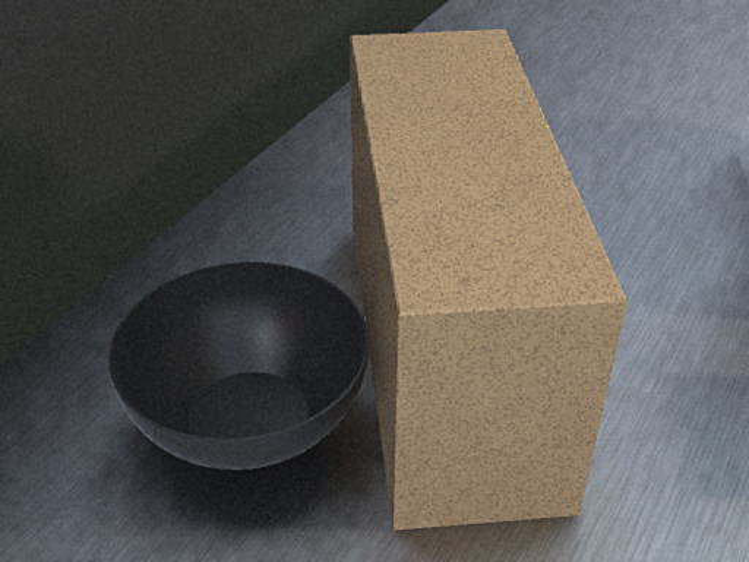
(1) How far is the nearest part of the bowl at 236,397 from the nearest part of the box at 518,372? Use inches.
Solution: 0.2
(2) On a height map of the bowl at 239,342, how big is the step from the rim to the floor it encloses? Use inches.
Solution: 1.9
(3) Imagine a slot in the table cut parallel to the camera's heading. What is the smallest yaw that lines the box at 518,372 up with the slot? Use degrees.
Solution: 6
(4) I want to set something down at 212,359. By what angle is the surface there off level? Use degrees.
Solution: 43
